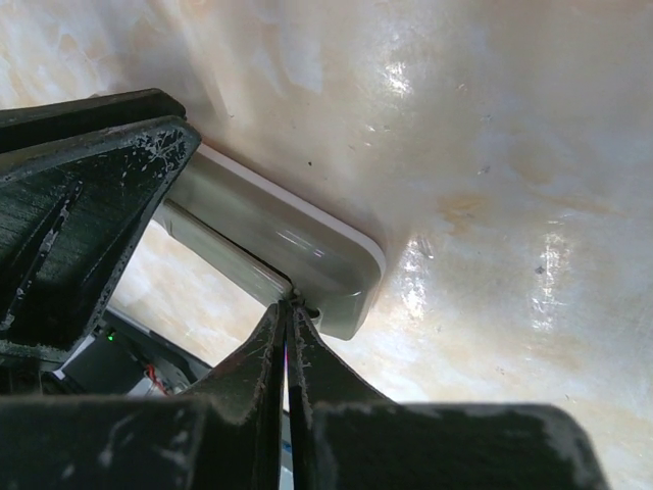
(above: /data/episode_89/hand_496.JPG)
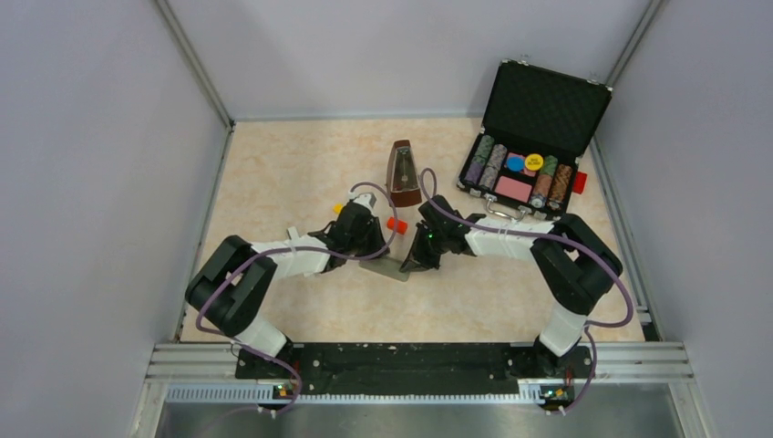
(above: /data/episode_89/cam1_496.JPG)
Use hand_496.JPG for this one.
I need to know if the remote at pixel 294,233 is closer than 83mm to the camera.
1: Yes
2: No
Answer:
2
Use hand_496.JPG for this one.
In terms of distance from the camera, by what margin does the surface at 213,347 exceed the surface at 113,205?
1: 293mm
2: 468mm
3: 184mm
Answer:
3
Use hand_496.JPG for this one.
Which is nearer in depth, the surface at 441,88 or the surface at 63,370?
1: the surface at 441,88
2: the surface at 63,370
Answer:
1
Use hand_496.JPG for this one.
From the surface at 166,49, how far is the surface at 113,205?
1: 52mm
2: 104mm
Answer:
1
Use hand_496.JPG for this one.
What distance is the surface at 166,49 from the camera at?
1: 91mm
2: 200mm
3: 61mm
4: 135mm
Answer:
4
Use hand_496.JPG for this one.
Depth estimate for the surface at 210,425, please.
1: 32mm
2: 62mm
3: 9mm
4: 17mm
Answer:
1
